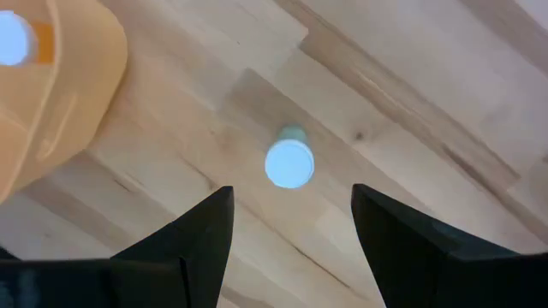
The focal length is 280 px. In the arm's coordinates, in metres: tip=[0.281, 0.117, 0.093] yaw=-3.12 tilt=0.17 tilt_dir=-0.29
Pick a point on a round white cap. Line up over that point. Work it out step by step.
Round white cap: pixel (289, 156)
Spot straight below the gripper: (305, 161)
Offset right in the image ≈ -0.009 m
Offset up in the image ≈ 0.002 m
Image right, in the arm's axes = (cos(yaw), sin(yaw)) = (cos(-3.12), sin(-3.12)) = (-1.000, -0.022)
Image up, in the arm's axes = (-sin(yaw), cos(yaw)) = (0.022, -1.000)
Move = offset right × image right + offset up × image up = -0.009 × (-1.000, -0.022) + 0.002 × (0.022, -1.000) = (0.009, -0.002) m
Target = tip + move = (0.281, 0.117) + (0.009, -0.002) = (0.290, 0.115) m
Length of the move = √(0.009² + (-0.002)²) = 0.009 m
Lined up before the move (within 0.02 m)? 0.009 < 0.02, so yes
